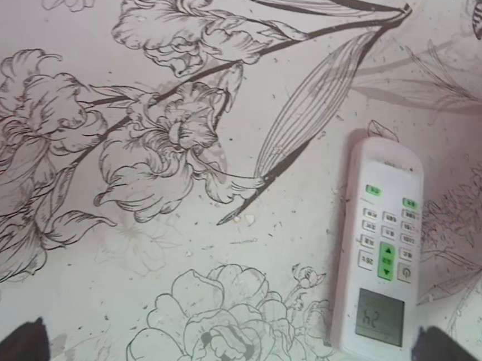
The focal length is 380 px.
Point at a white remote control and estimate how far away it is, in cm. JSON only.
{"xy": [374, 328], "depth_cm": 24.9}
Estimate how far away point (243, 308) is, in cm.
24.6
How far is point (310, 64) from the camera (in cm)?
31.7
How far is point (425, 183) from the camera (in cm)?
31.1
